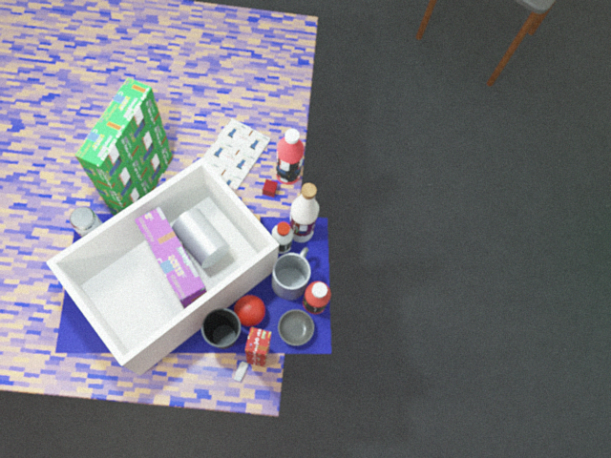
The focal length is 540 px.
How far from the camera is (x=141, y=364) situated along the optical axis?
3.584ft

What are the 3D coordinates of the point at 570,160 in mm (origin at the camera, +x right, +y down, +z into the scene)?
(1107, -285, 2243)

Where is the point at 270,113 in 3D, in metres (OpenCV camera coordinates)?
(-0.093, -0.309, 1.428)

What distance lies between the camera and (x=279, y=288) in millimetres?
1184

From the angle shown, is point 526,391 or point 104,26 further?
point 526,391

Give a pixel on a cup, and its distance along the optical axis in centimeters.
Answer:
(221,328), 120.5 centimeters

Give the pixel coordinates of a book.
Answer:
(235,153)

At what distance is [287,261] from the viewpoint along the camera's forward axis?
1.228 meters

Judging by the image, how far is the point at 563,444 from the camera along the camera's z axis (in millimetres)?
1822

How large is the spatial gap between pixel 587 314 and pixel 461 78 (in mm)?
1103

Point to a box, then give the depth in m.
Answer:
(258,346), 1.020 m

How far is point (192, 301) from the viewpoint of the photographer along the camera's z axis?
1119 mm

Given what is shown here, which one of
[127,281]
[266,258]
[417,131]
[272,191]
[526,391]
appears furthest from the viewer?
[417,131]

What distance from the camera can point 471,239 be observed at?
2075 millimetres

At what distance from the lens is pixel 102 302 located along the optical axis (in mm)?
1206

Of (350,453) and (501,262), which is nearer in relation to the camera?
(350,453)

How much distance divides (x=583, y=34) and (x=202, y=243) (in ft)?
7.336

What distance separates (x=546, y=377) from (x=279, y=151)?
4.371 feet

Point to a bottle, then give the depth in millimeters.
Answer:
(289, 158), 1231 millimeters

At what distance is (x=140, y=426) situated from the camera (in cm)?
173.6

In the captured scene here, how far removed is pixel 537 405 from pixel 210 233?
53.75 inches
